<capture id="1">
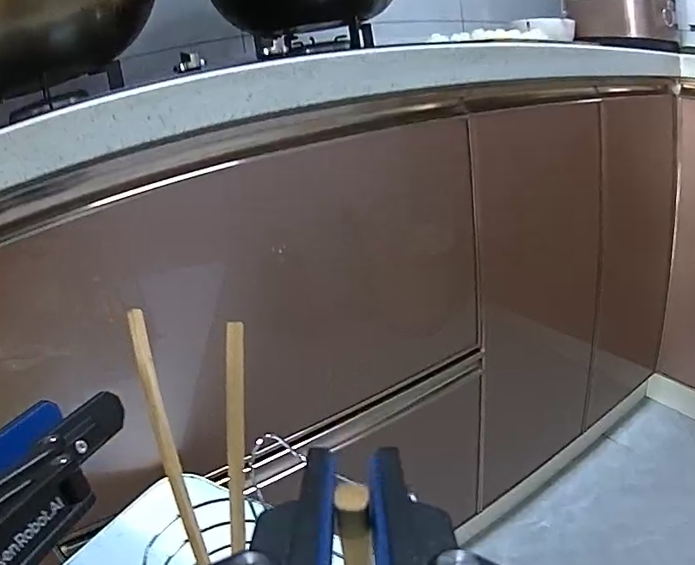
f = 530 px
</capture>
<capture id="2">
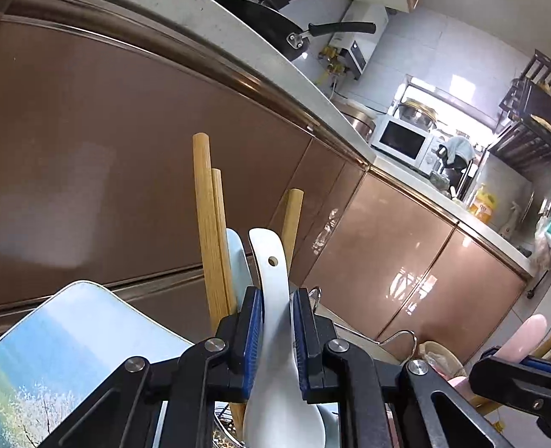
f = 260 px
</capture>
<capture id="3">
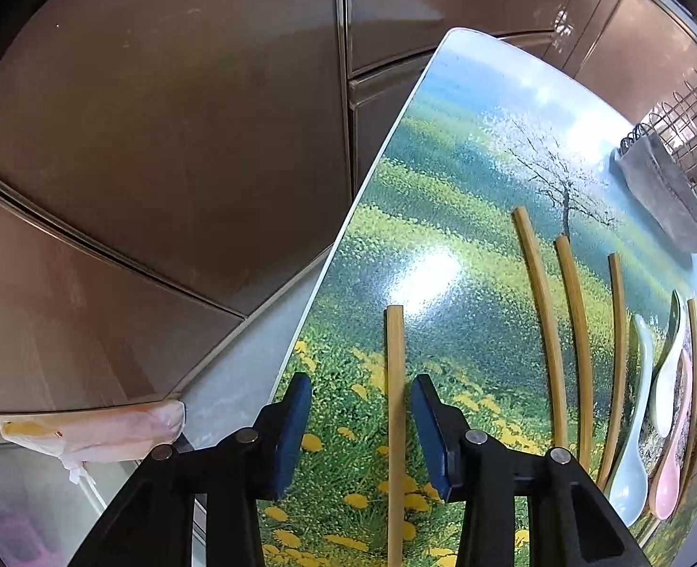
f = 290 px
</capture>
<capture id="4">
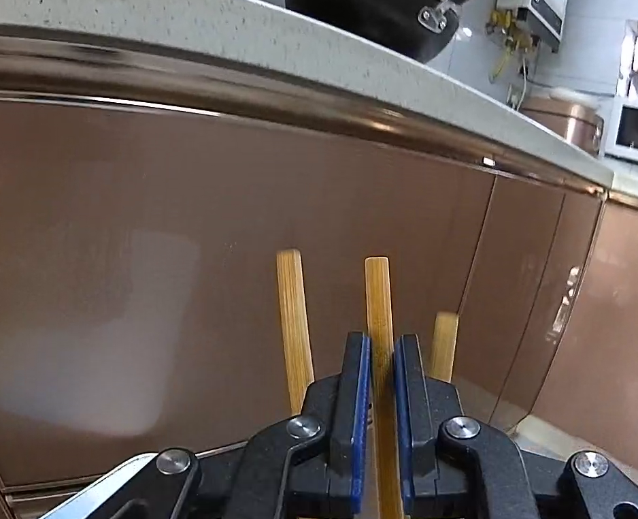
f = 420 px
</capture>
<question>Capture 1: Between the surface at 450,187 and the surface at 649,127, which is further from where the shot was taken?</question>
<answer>the surface at 649,127</answer>
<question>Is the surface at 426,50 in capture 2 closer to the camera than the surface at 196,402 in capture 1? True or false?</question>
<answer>false</answer>
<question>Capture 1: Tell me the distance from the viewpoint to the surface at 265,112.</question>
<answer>43.8 cm</answer>
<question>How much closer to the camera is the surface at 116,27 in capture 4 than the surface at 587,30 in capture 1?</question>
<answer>100.9 cm</answer>
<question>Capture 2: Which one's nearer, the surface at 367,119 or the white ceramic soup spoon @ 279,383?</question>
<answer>the white ceramic soup spoon @ 279,383</answer>
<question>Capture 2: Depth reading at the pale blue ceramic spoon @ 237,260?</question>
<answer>13.3 cm</answer>
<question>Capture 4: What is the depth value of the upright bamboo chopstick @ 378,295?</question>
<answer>12.2 cm</answer>
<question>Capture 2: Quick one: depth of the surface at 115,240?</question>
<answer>28.6 cm</answer>
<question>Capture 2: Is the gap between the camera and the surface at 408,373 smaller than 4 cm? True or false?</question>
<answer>false</answer>
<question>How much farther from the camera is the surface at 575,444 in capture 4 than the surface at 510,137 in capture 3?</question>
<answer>75.9 cm</answer>
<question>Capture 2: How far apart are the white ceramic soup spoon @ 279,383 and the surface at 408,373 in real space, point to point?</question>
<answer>6.5 cm</answer>
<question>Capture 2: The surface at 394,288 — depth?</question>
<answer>102.1 cm</answer>
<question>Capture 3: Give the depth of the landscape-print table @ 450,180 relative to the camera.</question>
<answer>16.9 cm</answer>
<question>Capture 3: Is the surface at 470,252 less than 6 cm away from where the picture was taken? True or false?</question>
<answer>false</answer>
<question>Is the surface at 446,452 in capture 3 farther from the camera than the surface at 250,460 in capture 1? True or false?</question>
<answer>false</answer>
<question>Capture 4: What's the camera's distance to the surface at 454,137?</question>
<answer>41.7 cm</answer>
